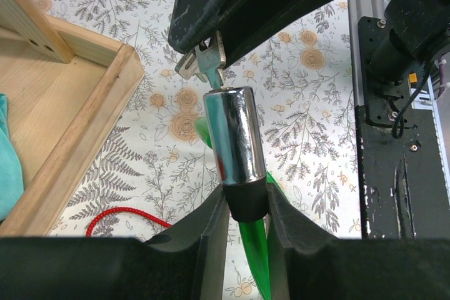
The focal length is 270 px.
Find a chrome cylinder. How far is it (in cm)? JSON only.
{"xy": [230, 102], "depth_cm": 10.4}
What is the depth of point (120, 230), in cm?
30.3
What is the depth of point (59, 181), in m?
0.278
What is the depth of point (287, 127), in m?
0.372
